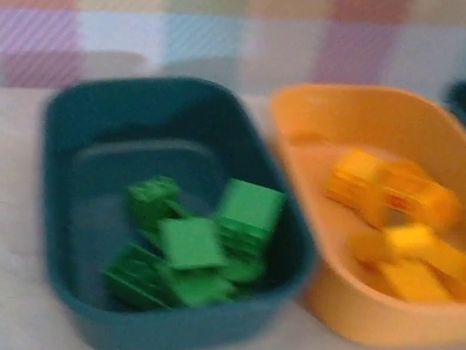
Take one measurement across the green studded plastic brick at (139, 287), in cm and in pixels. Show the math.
Physical span ≈ 3.7 cm
Edges: (130, 305), (156, 256)
Span in the image = √((156 - 130)² + (305 - 256)²) = 55 px
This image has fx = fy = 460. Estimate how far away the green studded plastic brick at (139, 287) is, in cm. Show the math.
Distance = focal length · physical span / span in the image = 460 · 3.7 / 55 = 30.9 cm
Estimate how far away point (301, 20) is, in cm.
48.7
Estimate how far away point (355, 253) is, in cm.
35.4
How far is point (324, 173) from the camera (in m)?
0.422
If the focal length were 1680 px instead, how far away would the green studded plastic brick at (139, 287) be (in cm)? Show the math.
Distance = focal length · physical span / span in the image = 1680 · 3.7 / 55 = 113.0 cm
